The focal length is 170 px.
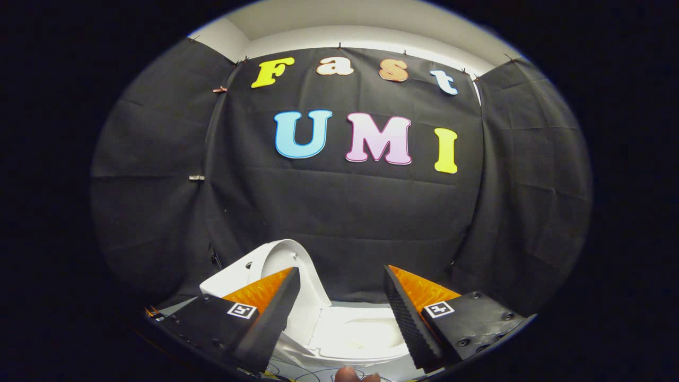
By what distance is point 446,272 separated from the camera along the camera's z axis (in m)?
0.96

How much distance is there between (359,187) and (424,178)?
0.36 m

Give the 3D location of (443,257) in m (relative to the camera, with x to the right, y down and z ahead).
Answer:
(0.639, 0.436, 0.931)

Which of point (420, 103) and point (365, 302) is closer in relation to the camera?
point (420, 103)

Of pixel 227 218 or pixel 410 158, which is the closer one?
pixel 410 158

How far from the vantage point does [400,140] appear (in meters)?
0.87

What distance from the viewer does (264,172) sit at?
0.92 metres

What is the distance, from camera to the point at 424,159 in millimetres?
872

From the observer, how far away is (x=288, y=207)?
0.93 metres

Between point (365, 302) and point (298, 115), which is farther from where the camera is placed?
point (365, 302)

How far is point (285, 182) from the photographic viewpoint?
0.91 meters

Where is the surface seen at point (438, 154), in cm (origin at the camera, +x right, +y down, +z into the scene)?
(53.6, -28.5, 86.5)

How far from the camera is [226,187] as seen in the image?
939mm

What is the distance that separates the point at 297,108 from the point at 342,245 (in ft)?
3.15

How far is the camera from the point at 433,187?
0.88 m

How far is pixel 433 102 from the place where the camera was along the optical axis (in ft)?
2.76

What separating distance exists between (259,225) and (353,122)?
2.886 ft

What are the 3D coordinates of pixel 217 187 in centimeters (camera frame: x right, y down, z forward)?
(-84.3, -8.5, 93.1)

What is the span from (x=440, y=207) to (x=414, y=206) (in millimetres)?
171

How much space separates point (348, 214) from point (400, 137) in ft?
1.84

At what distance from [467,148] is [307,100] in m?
1.05
